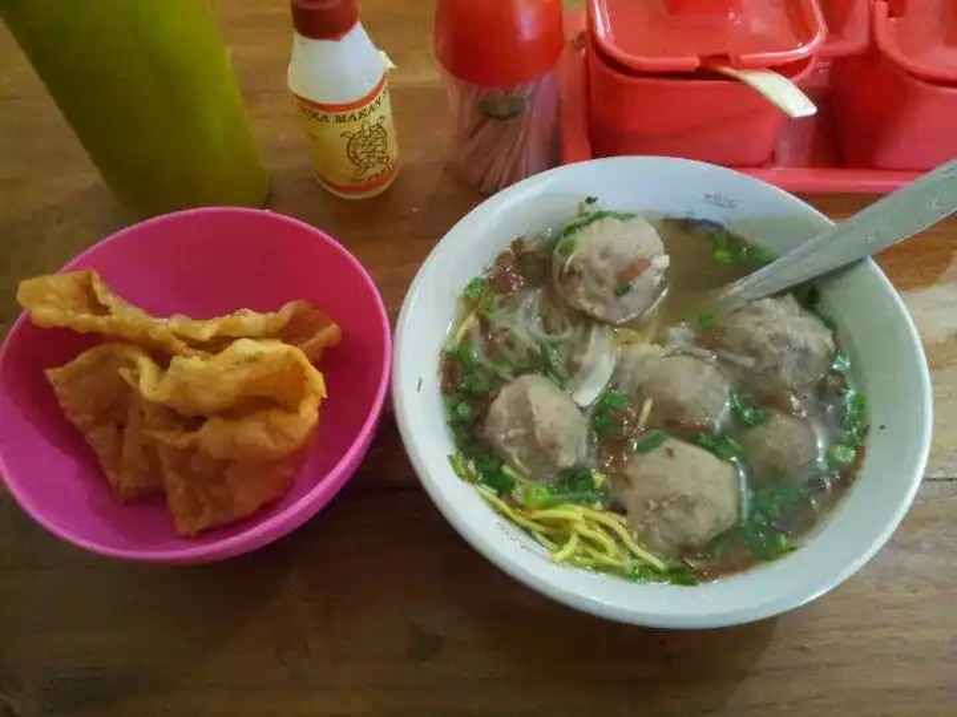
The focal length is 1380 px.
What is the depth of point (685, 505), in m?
0.439
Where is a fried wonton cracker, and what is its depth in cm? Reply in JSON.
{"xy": [169, 332], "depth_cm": 46.7}
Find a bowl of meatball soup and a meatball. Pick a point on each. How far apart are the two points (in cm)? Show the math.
Bowl of meatball soup: pixel (659, 396), depth ≈ 46.9 cm
Meatball: pixel (679, 497), depth ≈ 43.9 cm
Gap in the image plane ≈ 3.2 cm
Depth gap = 46.9 - 43.9 = 3.0 cm
Straight-line distance = √(gap in the image plane² + depth gap²) = √(3.2² + 3.0²) = 4.4 cm
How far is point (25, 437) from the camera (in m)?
0.468
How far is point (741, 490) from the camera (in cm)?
45.6
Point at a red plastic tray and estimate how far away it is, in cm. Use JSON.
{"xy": [792, 152], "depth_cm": 55.3}
